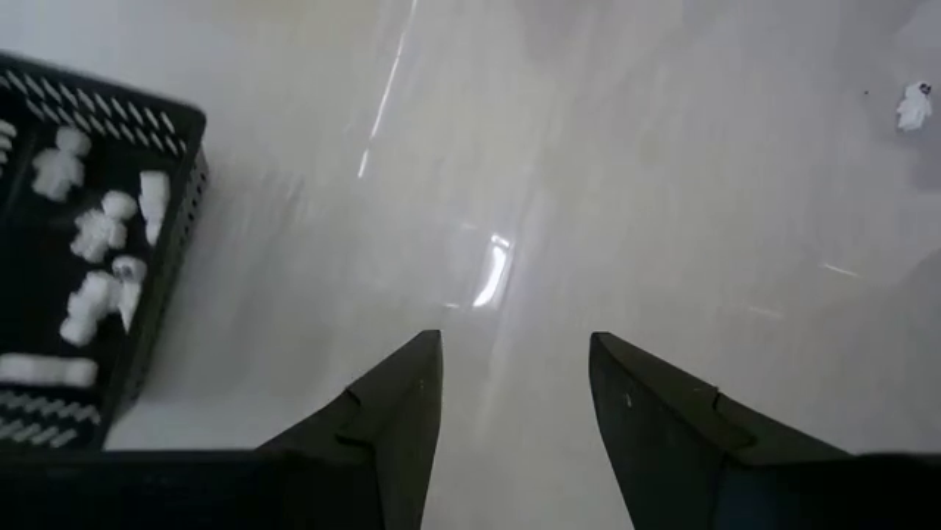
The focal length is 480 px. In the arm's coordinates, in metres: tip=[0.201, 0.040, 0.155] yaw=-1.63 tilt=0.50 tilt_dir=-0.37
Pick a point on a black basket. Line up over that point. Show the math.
Black basket: at (144, 130)
Spot straight below the gripper: (447, 340)
Gap right in the picture ≈ -0.149 m
Gap up in the picture ≈ 0.101 m
Picture right, in the arm's axes = (cos(yaw), sin(yaw)) = (cos(-1.63), sin(-1.63)) = (-0.059, -0.998)
Picture up, in the arm's axes = (-sin(yaw), cos(yaw)) = (0.998, -0.059)
Move = gap right · picture right + gap up · picture up = -0.149 · (-0.059, -0.998) + 0.101 · (0.998, -0.059) = (0.110, 0.143) m
Goal = tip + move = (0.201, 0.040) + (0.110, 0.143) = (0.311, 0.183) m
Distance to move = √(0.110² + 0.143²) = 0.180 m
Already lined up (within 0.02 m)? 0.180 ≥ 0.02, so no
